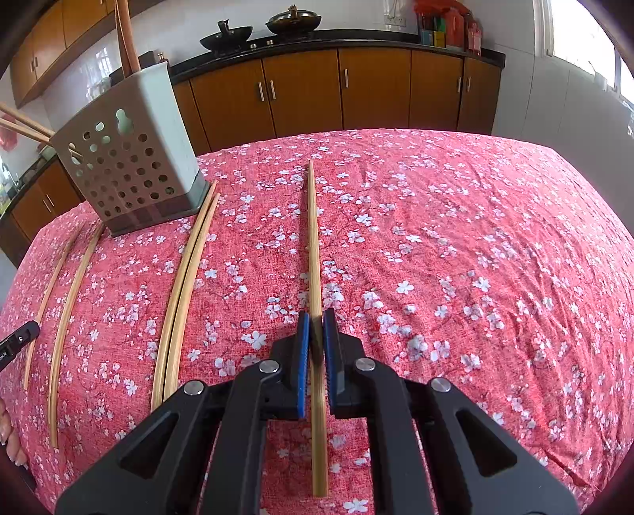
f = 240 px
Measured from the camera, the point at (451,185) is 19.8 cm away.
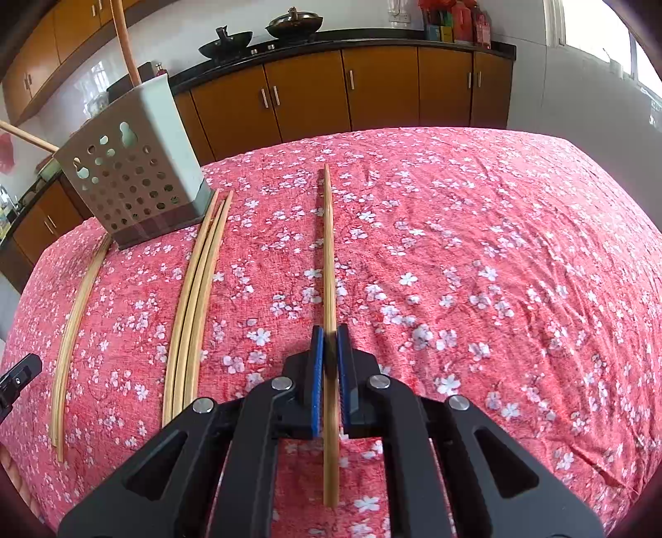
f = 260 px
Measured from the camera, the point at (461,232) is 16.2 cm away.
